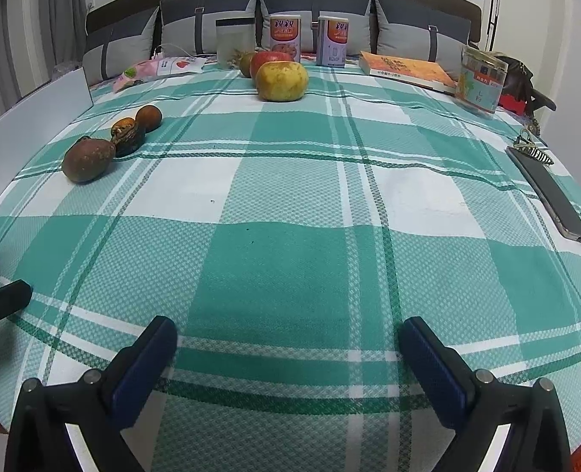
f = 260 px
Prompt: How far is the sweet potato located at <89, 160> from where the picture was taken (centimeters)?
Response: It's about 16.9 cm away.

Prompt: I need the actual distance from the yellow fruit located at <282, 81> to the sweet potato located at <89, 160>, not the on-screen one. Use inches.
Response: Close to 8.7 in.

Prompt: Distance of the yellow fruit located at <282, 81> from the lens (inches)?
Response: Roughly 10.5 in from the viewpoint.

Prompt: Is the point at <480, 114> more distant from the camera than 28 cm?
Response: Yes.

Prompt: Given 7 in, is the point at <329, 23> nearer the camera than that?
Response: No.

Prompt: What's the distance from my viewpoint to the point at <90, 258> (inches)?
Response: 5.1 in.

